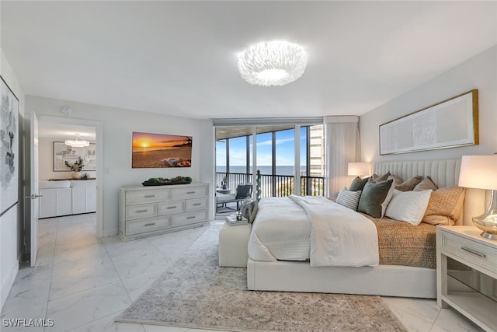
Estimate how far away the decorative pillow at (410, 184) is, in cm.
260.4
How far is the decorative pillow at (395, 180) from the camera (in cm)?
293.4
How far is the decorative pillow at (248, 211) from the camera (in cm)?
284.4
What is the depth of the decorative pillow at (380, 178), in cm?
310.0
